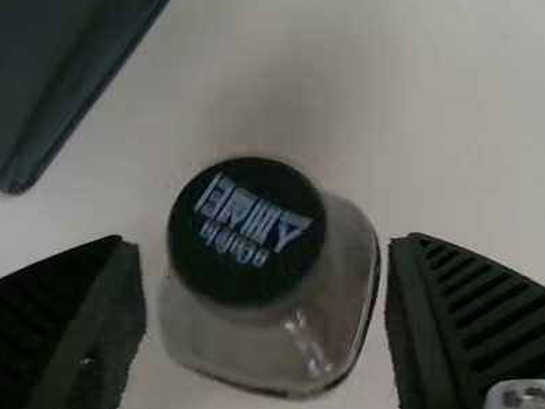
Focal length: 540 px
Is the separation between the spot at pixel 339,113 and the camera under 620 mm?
Yes
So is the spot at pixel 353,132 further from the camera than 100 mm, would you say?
Yes
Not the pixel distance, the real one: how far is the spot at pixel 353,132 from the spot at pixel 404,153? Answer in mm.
32 mm
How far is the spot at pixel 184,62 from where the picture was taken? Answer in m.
0.343 m
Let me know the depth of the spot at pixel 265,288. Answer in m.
0.120 m
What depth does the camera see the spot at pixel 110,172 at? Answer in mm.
318 mm
